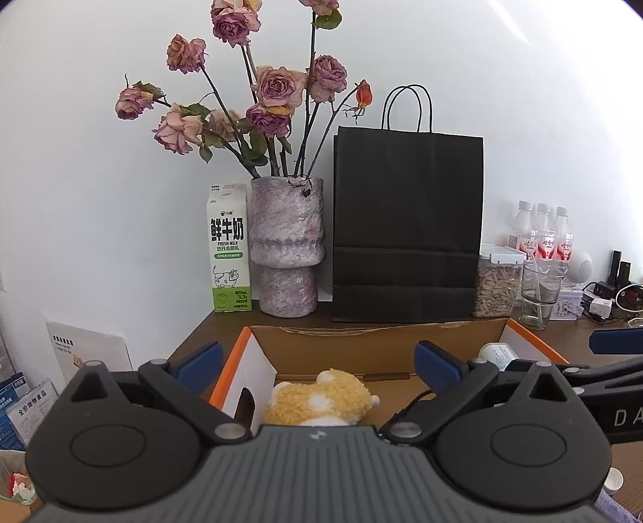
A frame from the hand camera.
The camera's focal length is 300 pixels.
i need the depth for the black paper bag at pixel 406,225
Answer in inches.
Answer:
18.7
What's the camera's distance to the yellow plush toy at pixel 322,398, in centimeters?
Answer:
22.7
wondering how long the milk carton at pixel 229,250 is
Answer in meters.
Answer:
0.233
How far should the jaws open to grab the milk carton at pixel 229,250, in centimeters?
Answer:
7.2
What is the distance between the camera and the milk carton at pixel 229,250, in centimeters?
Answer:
51.5
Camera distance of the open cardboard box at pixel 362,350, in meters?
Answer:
0.335
